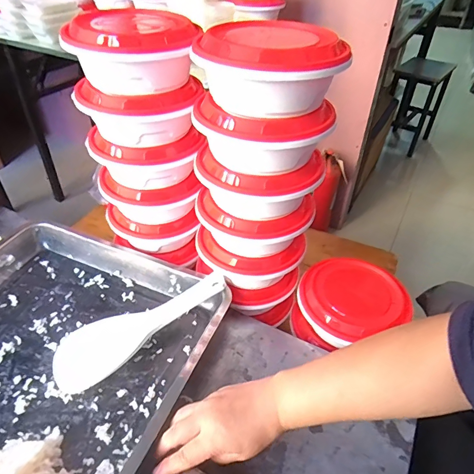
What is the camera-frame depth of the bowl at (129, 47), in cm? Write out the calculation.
Opposite edges: (60, 28), (199, 34)
Real size parallel to the image plane: about 17.1 cm
Apparent size = sqrt((199 - 60)^2 + (34 - 28)^2) = 139 px
Focal length: about 370 px
Depth = focal length * real size / apparent size = 370 * 17.1 / 139 = 45.5 cm
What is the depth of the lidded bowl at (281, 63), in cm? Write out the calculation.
Opposite edges: (190, 58), (352, 58)
Real size parallel to the image plane: about 17.5 cm
Apparent size = 352 - 190 = 162 px
Depth = focal length * real size / apparent size = 370 * 17.5 / 162 = 40.0 cm
